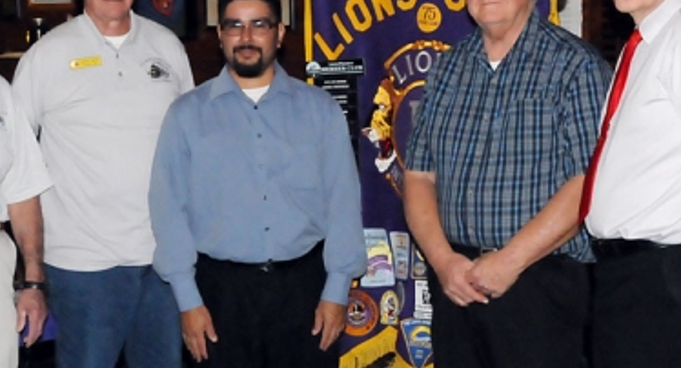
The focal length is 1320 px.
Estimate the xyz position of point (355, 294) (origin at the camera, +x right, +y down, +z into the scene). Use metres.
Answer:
(0.05, 0.32, 3.84)

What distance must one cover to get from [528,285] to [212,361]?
90 centimetres

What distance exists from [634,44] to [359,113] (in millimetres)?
1067

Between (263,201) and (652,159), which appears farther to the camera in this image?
(263,201)

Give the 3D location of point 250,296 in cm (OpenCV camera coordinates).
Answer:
(-24, 29, 347)

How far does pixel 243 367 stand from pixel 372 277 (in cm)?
52

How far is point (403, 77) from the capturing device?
3.75 m

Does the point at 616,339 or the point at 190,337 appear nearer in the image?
the point at 616,339

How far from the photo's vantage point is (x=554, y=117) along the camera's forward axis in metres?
3.10

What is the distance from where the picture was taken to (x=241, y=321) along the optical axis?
347 centimetres

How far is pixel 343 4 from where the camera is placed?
151 inches

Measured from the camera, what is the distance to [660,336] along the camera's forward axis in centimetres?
286

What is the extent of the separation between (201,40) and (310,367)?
8.21 ft

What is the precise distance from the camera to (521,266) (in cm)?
309

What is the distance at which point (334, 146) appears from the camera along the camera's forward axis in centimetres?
357

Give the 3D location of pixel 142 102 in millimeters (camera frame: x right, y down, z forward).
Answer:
(-548, -225, 3681)

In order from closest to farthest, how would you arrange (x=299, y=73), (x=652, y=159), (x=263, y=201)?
(x=652, y=159) < (x=263, y=201) < (x=299, y=73)

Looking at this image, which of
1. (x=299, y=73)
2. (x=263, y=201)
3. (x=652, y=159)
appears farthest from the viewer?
(x=299, y=73)

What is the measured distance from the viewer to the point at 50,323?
389cm

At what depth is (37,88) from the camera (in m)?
3.67

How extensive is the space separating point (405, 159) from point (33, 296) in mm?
1070

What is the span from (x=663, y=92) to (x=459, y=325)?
80 centimetres
